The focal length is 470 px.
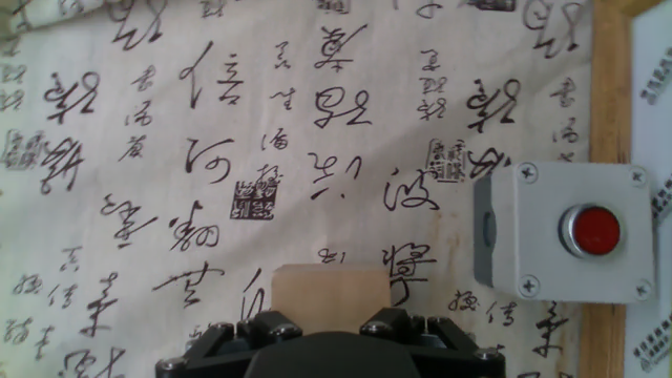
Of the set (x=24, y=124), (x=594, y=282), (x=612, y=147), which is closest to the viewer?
(x=594, y=282)

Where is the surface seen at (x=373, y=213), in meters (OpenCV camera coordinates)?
(0.024, 0.020, 0.332)

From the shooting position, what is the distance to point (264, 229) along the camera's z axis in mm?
326

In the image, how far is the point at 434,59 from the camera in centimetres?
34.4

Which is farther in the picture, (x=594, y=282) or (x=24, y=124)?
(x=24, y=124)

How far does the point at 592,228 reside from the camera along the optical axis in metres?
0.24

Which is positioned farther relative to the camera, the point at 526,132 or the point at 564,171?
the point at 526,132

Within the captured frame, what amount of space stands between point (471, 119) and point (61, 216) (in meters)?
0.30

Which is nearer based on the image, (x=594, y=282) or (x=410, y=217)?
(x=594, y=282)

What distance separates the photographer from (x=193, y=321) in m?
0.32

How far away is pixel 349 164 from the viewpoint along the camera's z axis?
33.3 centimetres

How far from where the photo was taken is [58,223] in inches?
13.01

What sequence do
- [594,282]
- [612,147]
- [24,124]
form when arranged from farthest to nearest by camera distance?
[24,124] > [612,147] > [594,282]

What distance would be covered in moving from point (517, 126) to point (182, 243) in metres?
0.25

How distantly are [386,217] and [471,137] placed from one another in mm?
84

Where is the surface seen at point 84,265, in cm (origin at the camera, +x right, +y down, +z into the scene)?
(-17.5, 5.5, 32.7)

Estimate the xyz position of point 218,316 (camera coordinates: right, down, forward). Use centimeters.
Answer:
(-8.1, 8.9, 32.2)

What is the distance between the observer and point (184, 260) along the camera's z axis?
1.063 ft

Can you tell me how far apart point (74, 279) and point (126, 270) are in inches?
1.44

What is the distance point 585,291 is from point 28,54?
0.40m

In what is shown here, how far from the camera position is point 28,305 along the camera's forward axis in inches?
12.75

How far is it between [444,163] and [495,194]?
60mm

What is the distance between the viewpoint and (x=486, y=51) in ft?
1.13
